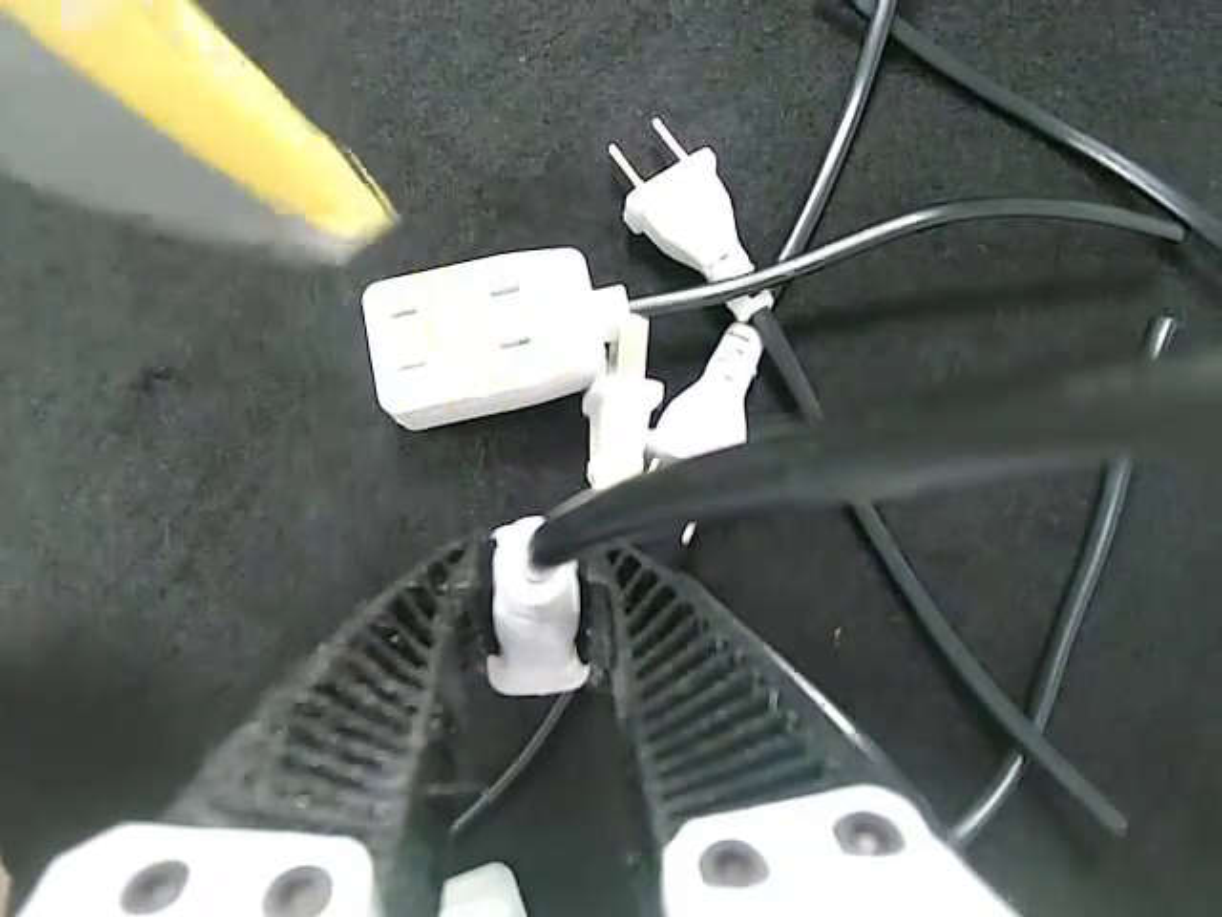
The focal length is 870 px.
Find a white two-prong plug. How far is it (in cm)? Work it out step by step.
Pixel: (531, 639)
Edges: (491, 606), (581, 606)
Apparent size = 581 - 491 = 90 px
True size ≈ 1.2 cm
Distance = focal length · true size / apparent size = 870 · 1.2 / 90 = 11.6 cm
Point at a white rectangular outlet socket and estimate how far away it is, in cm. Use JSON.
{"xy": [491, 337], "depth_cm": 18.0}
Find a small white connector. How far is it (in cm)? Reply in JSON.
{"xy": [623, 404], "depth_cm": 18.2}
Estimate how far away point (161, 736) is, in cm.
18.5
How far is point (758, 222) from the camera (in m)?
0.21
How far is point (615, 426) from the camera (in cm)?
18.2
